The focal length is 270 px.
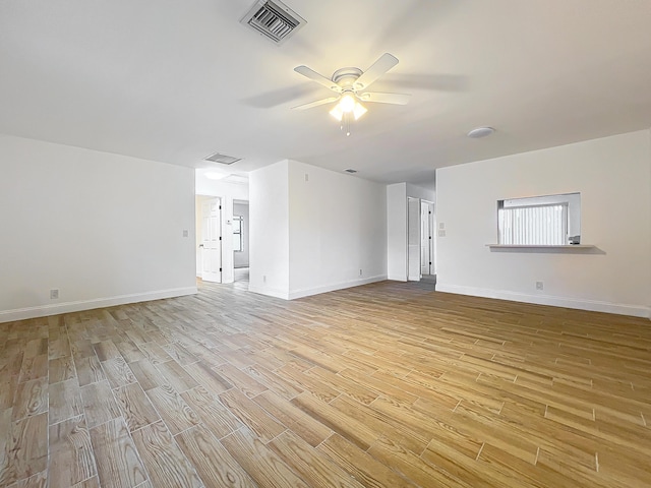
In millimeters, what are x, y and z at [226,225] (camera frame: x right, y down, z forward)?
(-2530, -480, 6863)

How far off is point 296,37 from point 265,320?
9.84 feet

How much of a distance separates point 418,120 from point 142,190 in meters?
4.59

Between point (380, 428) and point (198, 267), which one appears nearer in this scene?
point (380, 428)

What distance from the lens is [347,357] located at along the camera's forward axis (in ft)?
7.91

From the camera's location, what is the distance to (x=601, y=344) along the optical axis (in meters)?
2.67

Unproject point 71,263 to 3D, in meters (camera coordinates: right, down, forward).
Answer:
(-3.80, 0.30, 4.03)

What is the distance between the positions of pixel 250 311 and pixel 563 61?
4259 millimetres

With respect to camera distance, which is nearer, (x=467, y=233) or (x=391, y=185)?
(x=467, y=233)

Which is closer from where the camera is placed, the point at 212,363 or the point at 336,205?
the point at 212,363

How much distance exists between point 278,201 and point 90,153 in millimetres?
2959

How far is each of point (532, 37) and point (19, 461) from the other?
382 cm

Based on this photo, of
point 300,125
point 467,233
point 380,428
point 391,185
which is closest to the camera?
point 380,428

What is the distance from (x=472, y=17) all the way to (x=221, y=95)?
211 cm

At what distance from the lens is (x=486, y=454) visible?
4.28ft

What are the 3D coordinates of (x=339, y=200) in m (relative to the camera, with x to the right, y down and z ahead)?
(0.29, -0.93, 5.76)

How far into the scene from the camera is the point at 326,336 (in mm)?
2949

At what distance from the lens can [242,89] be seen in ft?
8.14

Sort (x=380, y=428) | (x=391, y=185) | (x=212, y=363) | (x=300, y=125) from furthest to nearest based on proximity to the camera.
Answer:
(x=391, y=185) → (x=300, y=125) → (x=212, y=363) → (x=380, y=428)

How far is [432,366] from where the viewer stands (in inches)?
87.4

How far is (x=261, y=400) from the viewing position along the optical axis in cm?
177

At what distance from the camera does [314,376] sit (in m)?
2.07

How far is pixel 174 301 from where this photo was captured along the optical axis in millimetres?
4711
